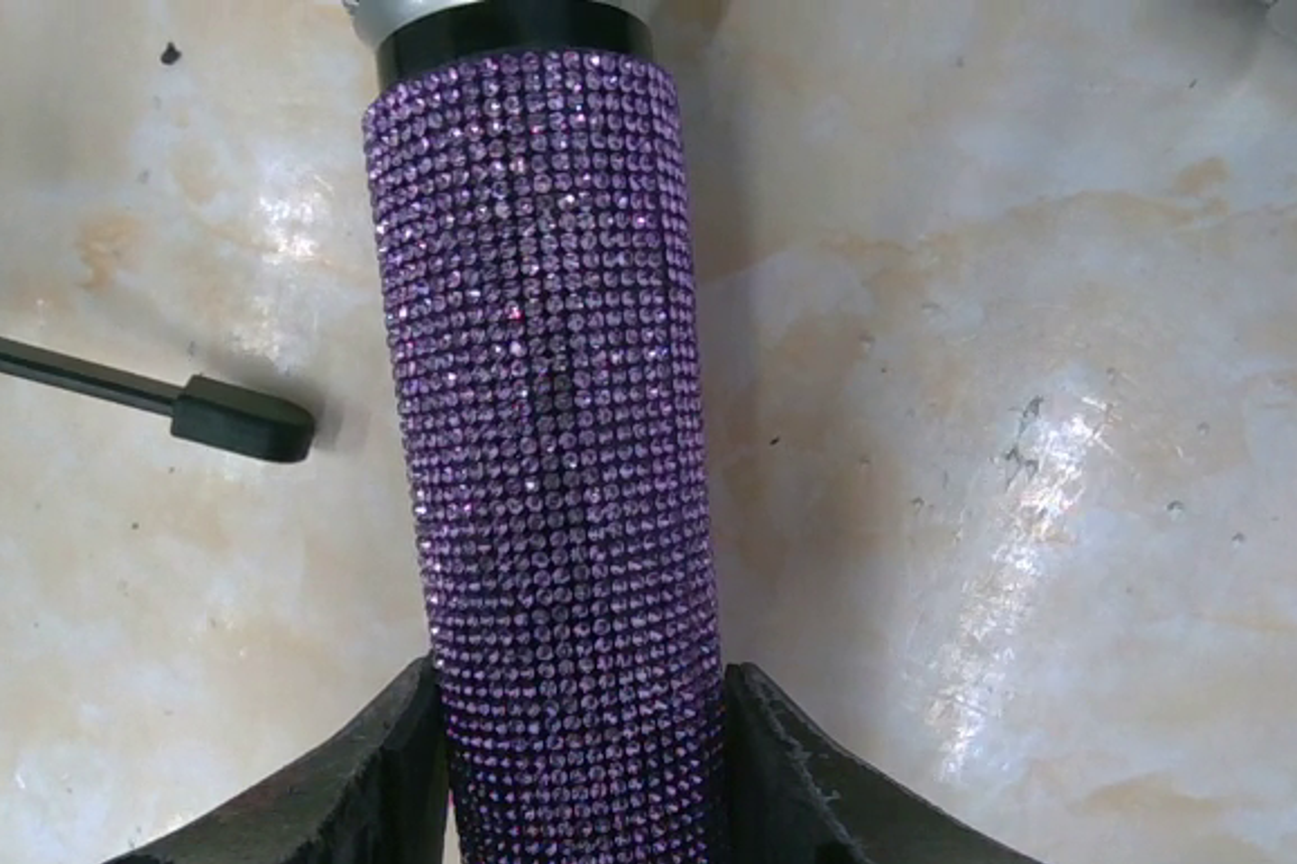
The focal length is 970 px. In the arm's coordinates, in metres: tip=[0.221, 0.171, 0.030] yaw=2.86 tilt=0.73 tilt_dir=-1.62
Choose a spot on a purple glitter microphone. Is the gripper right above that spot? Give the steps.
Purple glitter microphone: pixel (523, 117)
Spot straight below the gripper: (594, 679)
Gap right in the image ≈ -0.002 m
Gap up in the image ≈ 0.074 m
Image right, in the arm's axes = (cos(yaw), sin(yaw)) = (cos(2.86), sin(2.86)) = (-0.961, 0.278)
Image up, in the arm's axes = (-sin(yaw), cos(yaw)) = (-0.278, -0.961)
Move = gap right * image right + gap up * image up = -0.002 * (-0.961, 0.278) + 0.074 * (-0.278, -0.961) = (-0.019, -0.072) m
Goal = tip + move = (0.221, 0.171) + (-0.019, -0.072) = (0.202, 0.099) m
Length of the move = sqrt((-0.019)^2 + (-0.072)^2) = 0.074 m
Lined up (within 0.02 m)? 0.074 >= 0.02, so no
